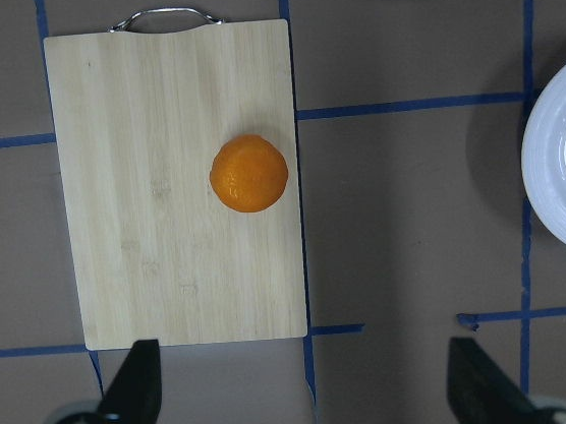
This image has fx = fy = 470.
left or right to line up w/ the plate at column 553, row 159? Right, I think.
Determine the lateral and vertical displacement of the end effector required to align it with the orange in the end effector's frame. Shift 0.028 metres left and 0.032 metres up.
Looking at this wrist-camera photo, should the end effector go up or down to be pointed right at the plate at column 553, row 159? Up.
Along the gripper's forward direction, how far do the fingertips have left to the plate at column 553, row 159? Approx. 0.320 metres.
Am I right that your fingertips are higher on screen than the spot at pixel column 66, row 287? No.
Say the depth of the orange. Depth: 0.414 metres.
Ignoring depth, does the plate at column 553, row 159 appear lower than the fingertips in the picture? No.
